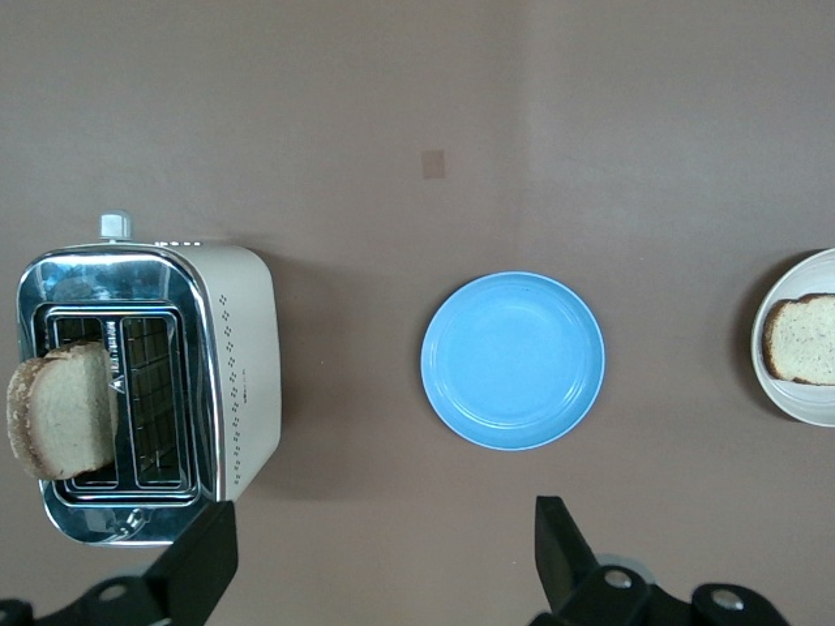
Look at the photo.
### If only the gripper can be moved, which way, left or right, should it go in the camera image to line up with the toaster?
left

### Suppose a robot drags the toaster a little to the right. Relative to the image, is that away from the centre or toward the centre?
toward the centre

